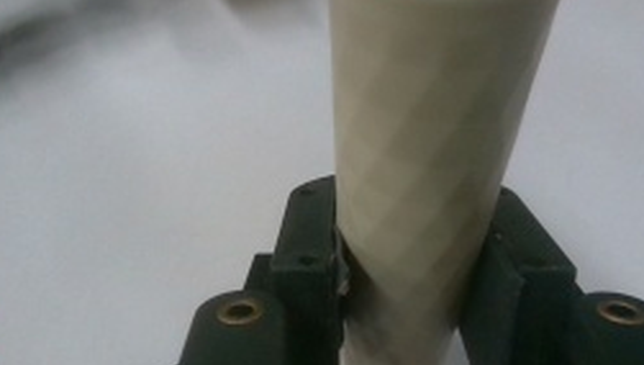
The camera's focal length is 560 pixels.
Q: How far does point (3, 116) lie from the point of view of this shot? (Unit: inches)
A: 16.4
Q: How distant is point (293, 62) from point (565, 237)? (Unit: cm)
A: 21.7
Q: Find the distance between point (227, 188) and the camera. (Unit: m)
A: 0.331
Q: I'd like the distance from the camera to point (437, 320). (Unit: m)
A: 0.092
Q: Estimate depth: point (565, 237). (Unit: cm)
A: 26.9
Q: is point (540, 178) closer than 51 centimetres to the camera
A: Yes.
